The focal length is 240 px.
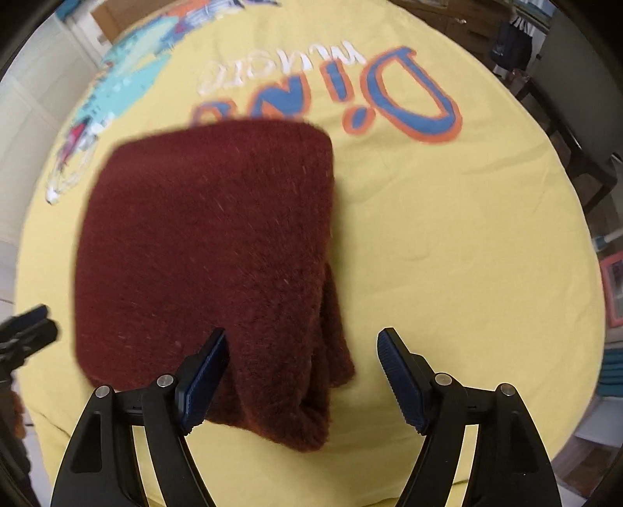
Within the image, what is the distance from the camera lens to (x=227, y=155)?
14.9cm

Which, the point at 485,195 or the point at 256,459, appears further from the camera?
the point at 485,195

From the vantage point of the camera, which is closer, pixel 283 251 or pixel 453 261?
pixel 283 251

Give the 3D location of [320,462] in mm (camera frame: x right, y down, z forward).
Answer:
(11, 167, 155)

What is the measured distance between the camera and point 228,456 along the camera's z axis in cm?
16.6

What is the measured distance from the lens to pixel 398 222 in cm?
19.1

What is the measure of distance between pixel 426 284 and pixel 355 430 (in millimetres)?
133

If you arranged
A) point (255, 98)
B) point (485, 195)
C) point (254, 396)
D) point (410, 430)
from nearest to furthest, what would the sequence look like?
1. point (254, 396)
2. point (410, 430)
3. point (485, 195)
4. point (255, 98)

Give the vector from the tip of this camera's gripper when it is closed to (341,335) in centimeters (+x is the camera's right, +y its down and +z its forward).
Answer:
(2.5, 1.4, 4.4)

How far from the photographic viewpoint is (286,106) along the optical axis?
0.234 metres

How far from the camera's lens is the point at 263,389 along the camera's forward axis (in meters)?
0.107

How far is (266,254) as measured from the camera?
5.05 inches

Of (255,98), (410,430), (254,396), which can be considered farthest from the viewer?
(255,98)

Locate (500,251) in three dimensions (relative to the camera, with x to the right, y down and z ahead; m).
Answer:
(0.183, -0.014, 0.172)

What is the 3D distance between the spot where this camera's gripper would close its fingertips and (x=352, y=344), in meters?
0.063

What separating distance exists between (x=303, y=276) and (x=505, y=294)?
18.9cm

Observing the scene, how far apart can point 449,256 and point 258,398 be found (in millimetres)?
179

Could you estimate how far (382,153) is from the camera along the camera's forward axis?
20.5 cm

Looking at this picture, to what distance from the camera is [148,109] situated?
29.5cm

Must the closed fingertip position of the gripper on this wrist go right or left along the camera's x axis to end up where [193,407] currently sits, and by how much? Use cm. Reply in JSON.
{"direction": "left", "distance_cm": 3.9}

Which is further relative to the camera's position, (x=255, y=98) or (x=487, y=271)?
(x=255, y=98)

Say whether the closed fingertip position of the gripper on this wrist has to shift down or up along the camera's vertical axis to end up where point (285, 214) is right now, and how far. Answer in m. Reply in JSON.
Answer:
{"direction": "up", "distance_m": 0.066}

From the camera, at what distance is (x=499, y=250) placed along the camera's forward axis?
17.2cm

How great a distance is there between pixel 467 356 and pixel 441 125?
9.45 inches

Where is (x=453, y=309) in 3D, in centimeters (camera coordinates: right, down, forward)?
(12.0, 3.5, 17.0)

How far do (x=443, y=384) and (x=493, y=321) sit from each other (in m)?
0.152
